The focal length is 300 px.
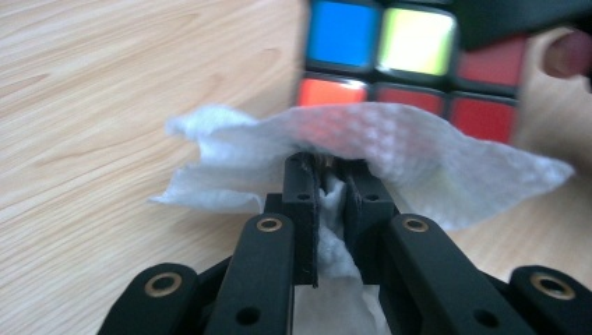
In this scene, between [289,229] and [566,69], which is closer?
[289,229]

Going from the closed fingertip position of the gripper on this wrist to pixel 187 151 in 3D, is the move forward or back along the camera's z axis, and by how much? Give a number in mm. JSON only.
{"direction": "forward", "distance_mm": 33}

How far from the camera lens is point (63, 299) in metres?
0.108

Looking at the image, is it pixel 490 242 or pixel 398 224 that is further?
pixel 490 242

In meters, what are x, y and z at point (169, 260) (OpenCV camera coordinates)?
(-0.049, 0.036, 0.118)

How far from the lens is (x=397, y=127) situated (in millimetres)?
71

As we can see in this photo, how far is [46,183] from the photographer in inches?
5.19

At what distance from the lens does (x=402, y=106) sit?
73 millimetres

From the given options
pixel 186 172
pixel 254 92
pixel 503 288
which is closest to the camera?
pixel 503 288

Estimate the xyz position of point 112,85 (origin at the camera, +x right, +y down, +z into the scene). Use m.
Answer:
(-0.101, -0.045, 0.166)

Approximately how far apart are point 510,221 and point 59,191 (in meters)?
0.202

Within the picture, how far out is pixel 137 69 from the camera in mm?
175

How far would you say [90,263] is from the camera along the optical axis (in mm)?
115

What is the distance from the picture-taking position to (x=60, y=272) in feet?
0.370

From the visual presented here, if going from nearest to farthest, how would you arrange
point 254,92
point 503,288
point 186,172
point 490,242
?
1. point 503,288
2. point 186,172
3. point 490,242
4. point 254,92

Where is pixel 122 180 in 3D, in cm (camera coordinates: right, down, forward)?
(-7.8, 0.6, 13.5)

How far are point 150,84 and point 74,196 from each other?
0.237ft

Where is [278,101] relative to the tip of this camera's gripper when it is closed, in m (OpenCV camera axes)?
(-0.019, -0.045, 0.056)

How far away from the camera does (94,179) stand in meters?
0.135

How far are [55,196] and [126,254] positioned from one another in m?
0.044

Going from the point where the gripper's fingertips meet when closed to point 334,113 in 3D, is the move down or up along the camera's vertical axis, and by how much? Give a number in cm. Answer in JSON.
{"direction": "up", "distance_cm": 2.0}

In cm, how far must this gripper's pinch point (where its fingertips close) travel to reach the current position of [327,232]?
2.9

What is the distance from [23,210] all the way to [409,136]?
15.2 centimetres

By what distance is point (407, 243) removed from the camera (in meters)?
0.064

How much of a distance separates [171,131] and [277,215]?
10.2 cm

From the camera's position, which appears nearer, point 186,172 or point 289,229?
point 289,229
